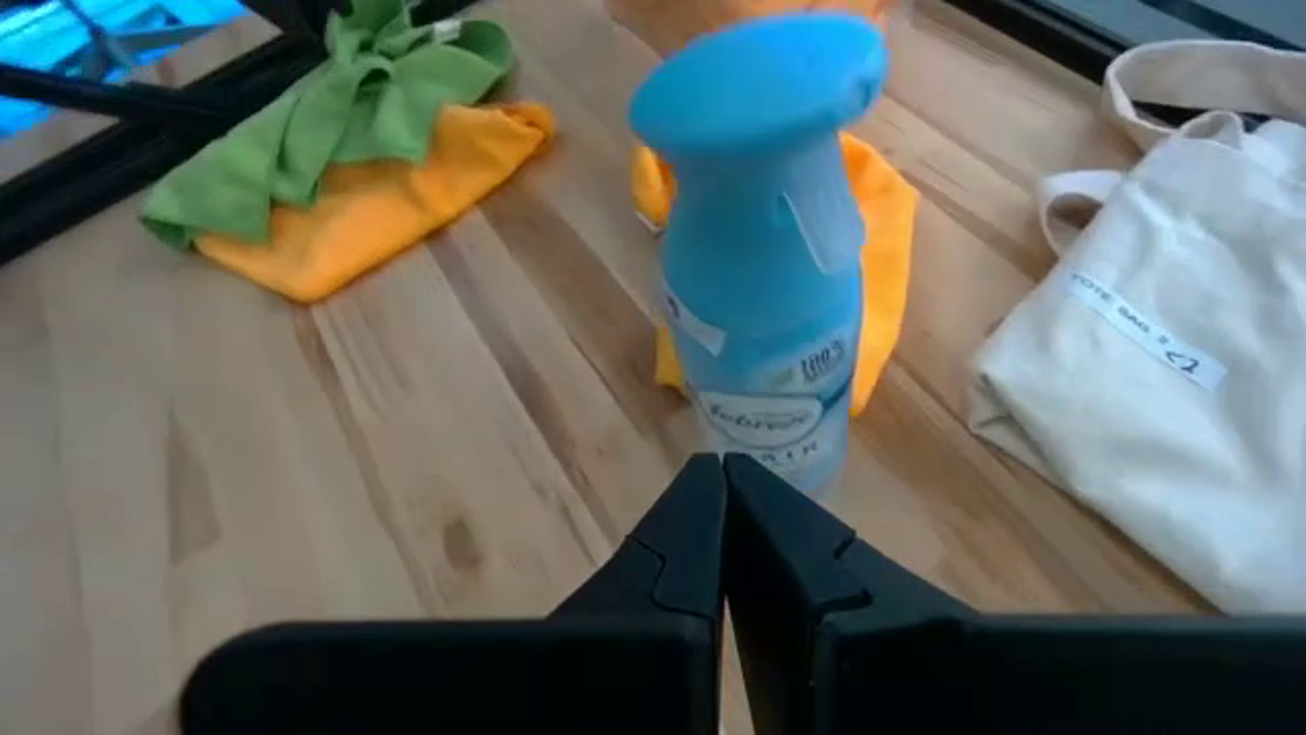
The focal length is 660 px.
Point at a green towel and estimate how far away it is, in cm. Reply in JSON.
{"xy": [356, 111], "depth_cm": 46.0}
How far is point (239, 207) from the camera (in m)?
0.460
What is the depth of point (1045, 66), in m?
0.430
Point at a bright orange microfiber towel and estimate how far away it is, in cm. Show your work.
Location: (388, 201)
Endpoints: (245, 275), (548, 112)
Apparent size = √((548 − 245)² + (275 − 112)²) = 344 px
True size ≈ 24.1 cm
Depth = focal length × true size / apparent size = 660 × 24.1 / 344 = 46.2 cm
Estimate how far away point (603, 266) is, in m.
0.417
